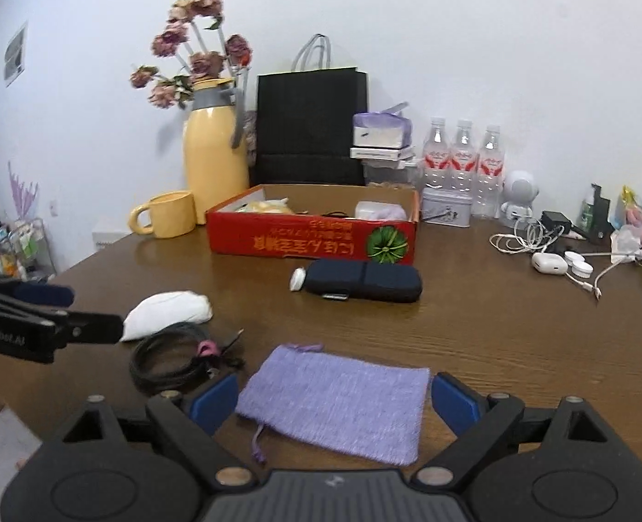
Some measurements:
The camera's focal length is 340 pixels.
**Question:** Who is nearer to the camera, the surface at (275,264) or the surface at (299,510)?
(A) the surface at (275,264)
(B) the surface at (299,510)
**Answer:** B

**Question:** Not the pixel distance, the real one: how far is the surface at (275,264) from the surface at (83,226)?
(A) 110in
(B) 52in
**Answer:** B

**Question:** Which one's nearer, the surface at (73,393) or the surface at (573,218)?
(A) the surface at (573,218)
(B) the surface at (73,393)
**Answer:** B

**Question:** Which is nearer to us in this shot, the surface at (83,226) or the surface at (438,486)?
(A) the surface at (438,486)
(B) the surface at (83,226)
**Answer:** A

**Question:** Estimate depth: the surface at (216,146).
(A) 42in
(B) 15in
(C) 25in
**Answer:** C

